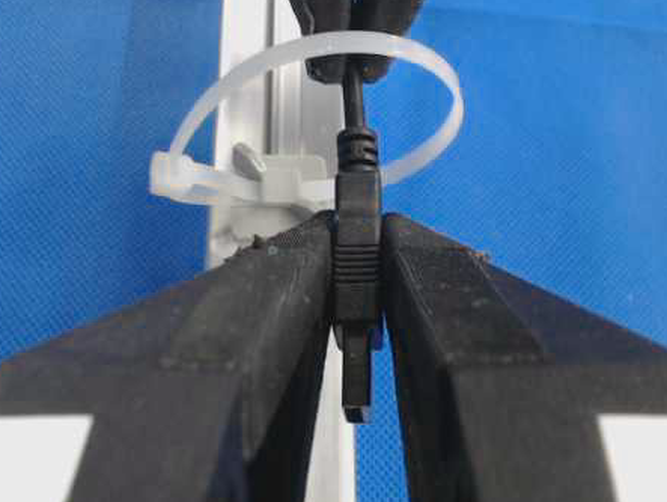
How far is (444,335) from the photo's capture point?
8.5 cm

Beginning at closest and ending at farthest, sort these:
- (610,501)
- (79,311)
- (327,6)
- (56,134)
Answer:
(610,501) → (327,6) → (79,311) → (56,134)

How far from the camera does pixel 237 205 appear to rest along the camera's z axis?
0.19 meters

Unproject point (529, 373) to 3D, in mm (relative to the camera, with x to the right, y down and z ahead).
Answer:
(15, 9, 74)

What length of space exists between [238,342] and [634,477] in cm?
3.4

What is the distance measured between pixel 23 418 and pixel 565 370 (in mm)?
40

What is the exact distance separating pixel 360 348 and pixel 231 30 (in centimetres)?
10.7

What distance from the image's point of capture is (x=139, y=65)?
24.7 cm

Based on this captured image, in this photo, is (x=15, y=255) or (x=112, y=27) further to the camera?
(x=112, y=27)

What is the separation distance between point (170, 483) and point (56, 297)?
0.16 meters

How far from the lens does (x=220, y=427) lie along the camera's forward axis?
0.224ft

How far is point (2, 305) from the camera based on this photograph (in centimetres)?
20.9

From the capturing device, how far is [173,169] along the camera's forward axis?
0.19 m

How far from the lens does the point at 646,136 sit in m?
0.26

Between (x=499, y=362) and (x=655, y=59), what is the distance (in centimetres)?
22.4

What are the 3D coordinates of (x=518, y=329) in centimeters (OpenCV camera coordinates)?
(1.7, 0.7, 8.6)

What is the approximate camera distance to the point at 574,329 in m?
0.09

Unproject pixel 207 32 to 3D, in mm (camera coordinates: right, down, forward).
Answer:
(-34, -59, 256)

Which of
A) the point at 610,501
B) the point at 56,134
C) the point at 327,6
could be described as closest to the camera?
the point at 610,501

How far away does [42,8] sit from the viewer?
25.2 cm

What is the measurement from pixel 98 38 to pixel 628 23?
0.502 ft

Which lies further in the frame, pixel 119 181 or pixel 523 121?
pixel 523 121

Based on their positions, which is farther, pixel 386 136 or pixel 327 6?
pixel 386 136
